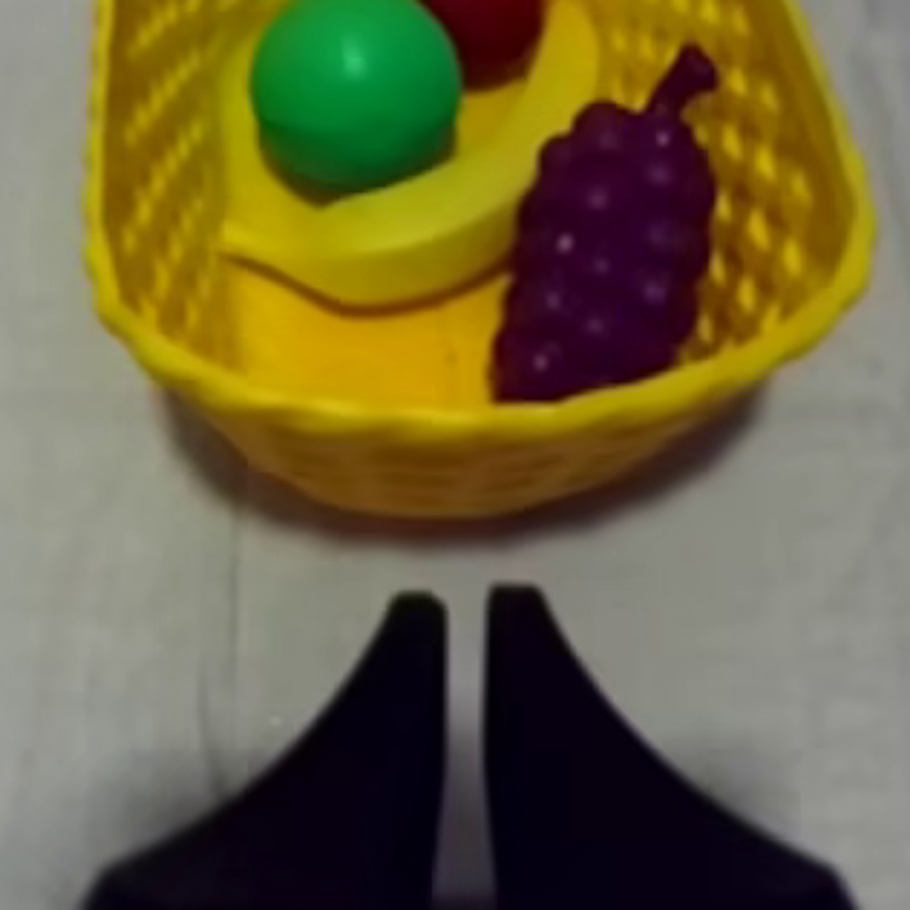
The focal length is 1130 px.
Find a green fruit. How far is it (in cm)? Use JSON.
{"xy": [352, 82], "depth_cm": 30.7}
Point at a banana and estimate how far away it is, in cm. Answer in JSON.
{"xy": [387, 246], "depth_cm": 31.3}
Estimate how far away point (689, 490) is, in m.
0.325
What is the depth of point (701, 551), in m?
0.318
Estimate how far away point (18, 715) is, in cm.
27.5
